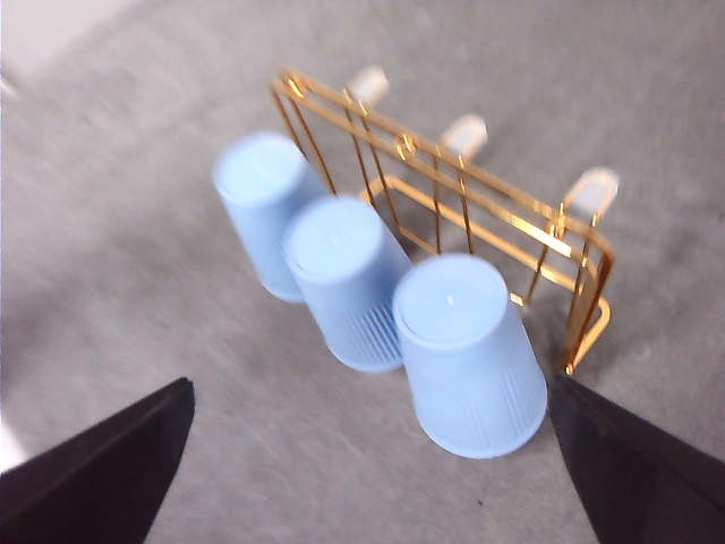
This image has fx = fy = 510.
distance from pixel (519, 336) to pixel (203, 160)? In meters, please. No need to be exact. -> About 0.41 m.
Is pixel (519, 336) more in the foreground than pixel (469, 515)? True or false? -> True.
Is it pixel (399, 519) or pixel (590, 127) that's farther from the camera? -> Pixel (590, 127).
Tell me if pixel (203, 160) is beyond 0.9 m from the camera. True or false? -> False.
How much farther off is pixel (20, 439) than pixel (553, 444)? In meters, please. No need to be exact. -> About 0.10 m.
